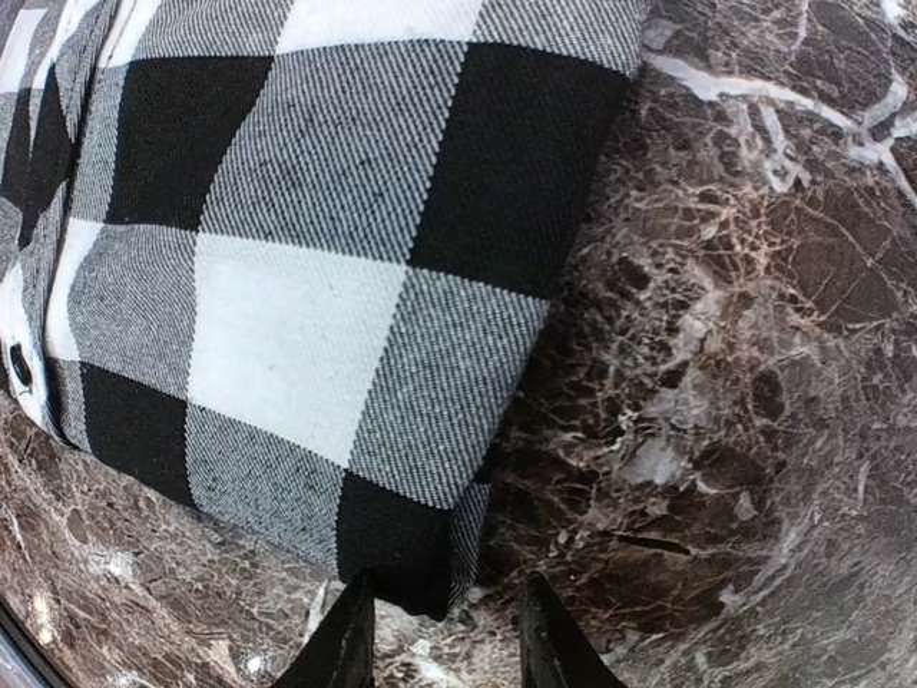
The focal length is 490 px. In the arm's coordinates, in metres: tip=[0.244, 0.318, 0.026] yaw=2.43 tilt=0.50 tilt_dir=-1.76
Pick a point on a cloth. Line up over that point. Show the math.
Cloth: pixel (291, 215)
Going straight down, the gripper lands at: (447, 593)
Gap right in the image ≈ -0.021 m
Gap up in the image ≈ 0.073 m
Image right, in the arm's axes = (cos(yaw), sin(yaw)) = (cos(2.43), sin(2.43)) = (-0.757, 0.653)
Image up, in the arm's axes = (-sin(yaw), cos(yaw)) = (-0.653, -0.757)
Move = gap right * image right + gap up * image up = -0.021 * (-0.757, 0.653) + 0.073 * (-0.653, -0.757) = (-0.032, -0.069) m
Target = tip + move = (0.244, 0.318) + (-0.032, -0.069) = (0.212, 0.249) m
Length of the move = sqrt((-0.032)^2 + (-0.069)^2) = 0.076 m
Lined up before the move (within 0.02 m)? 0.076 >= 0.02, so no
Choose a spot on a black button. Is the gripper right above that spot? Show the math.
Black button: pixel (17, 359)
Going straight down, the gripper lands at: (447, 593)
Gap right in the image ≈ -0.119 m
Gap up in the image ≈ 0.048 m
Image right, in the arm's axes = (cos(yaw), sin(yaw)) = (cos(2.43), sin(2.43)) = (-0.757, 0.653)
Image up, in the arm's axes = (-sin(yaw), cos(yaw)) = (-0.653, -0.757)
Move = gap right * image right + gap up * image up = -0.119 * (-0.757, 0.653) + 0.048 * (-0.653, -0.757) = (0.059, -0.114) m
Target = tip + move = (0.244, 0.318) + (0.059, -0.114) = (0.303, 0.204) m
Length of the move = sqrt(0.059^2 + (-0.114)^2) = 0.128 m
Lined up (within 0.02 m)? 0.128 >= 0.02, so no
